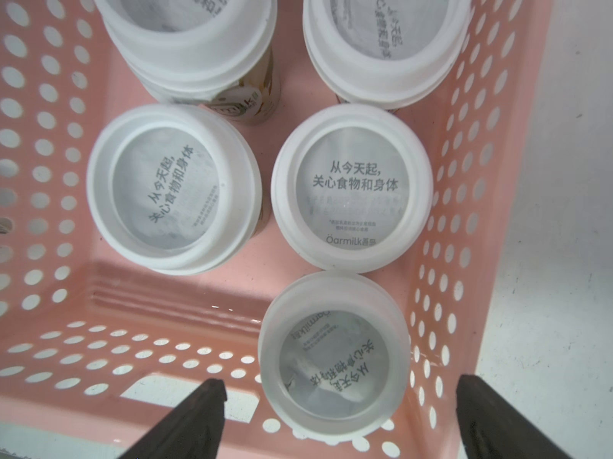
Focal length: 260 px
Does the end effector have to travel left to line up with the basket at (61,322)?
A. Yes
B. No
A
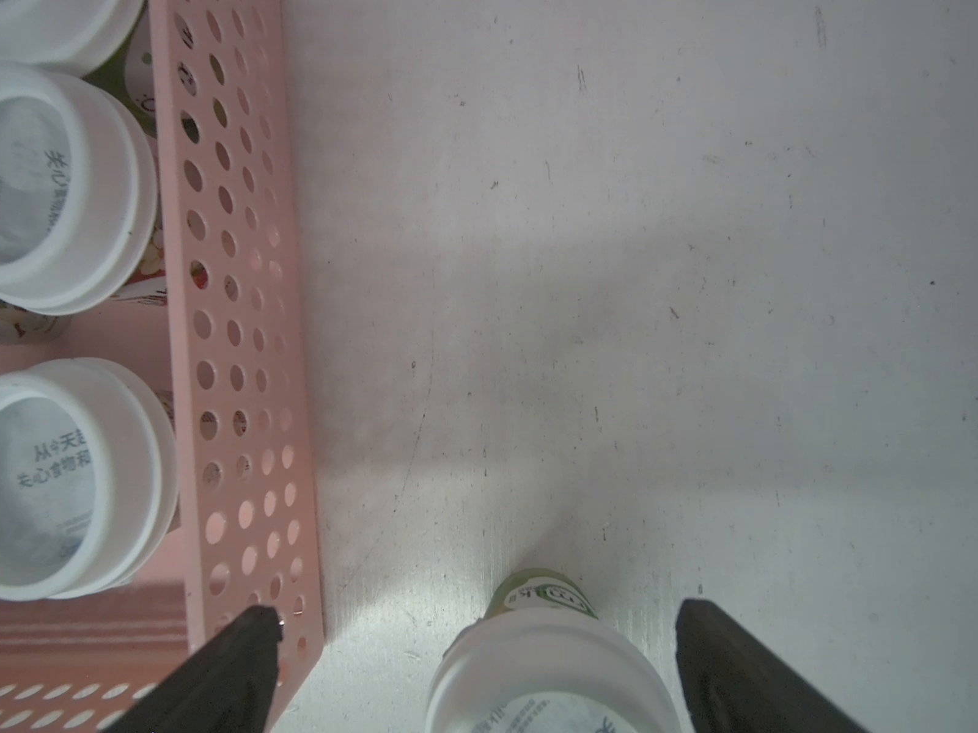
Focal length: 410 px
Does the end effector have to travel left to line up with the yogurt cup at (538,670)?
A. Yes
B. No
B
